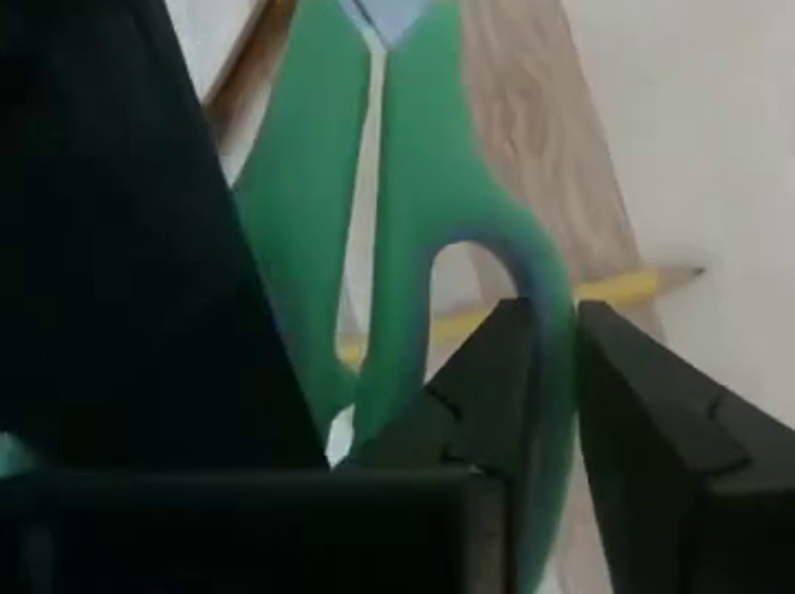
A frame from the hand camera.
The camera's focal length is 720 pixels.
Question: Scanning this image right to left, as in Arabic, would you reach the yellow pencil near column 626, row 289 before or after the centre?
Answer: before

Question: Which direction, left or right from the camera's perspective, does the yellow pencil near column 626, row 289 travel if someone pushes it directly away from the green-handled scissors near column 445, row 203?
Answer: right

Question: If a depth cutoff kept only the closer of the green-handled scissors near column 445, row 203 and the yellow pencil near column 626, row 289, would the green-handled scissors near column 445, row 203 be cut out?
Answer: no

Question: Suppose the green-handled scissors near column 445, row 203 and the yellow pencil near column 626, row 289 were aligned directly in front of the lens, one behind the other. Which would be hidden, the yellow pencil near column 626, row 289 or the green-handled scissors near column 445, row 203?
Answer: the yellow pencil

